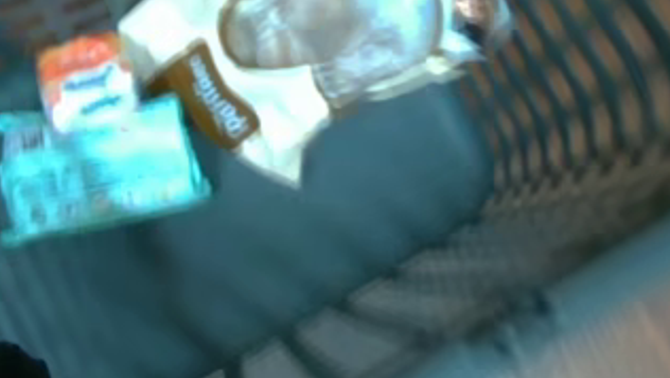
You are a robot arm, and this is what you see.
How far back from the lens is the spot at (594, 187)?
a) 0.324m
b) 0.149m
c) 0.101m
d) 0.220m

a)

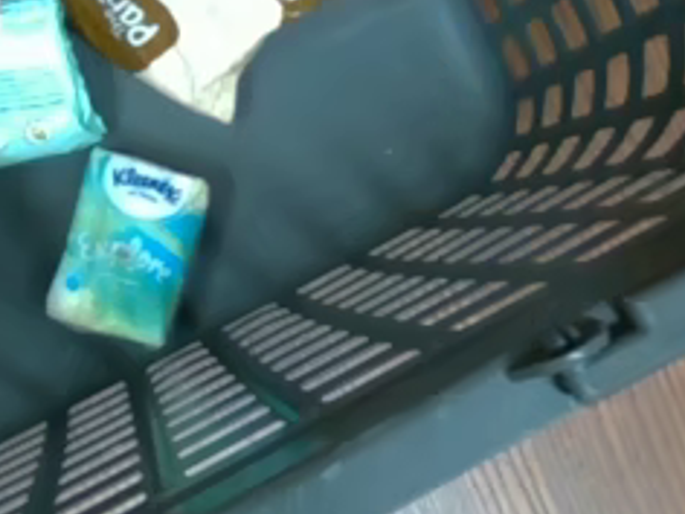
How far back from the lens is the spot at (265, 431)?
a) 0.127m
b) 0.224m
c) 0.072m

b)

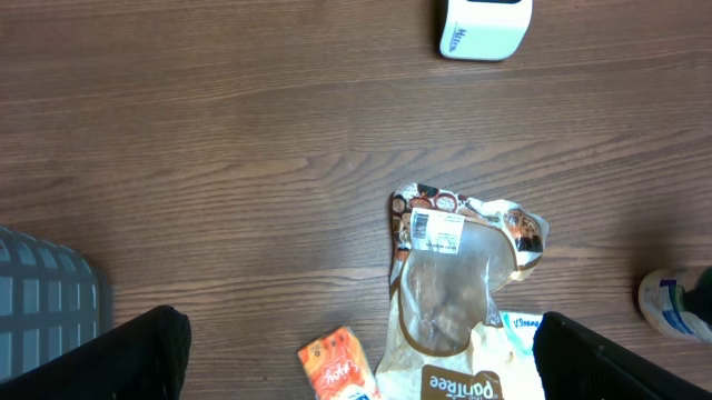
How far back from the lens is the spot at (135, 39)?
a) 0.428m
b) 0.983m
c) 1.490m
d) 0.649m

a)

